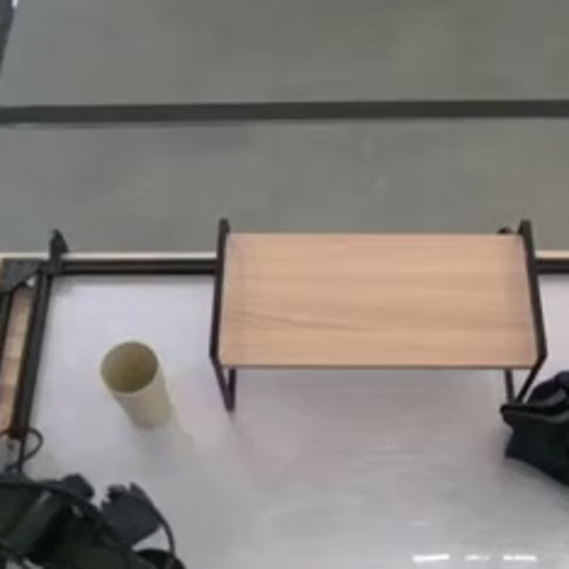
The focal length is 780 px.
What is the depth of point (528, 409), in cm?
86.6
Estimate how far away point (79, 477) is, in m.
0.888
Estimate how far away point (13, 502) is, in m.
0.686
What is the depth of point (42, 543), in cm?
68.9
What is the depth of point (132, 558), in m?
0.741
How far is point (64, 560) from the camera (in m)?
0.717
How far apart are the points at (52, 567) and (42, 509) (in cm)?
6.3
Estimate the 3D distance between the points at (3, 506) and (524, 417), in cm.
53.0
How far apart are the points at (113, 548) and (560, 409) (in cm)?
50.3
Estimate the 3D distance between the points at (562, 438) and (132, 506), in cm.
46.9
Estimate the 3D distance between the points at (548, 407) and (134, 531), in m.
0.473
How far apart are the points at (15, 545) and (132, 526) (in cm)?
16.8
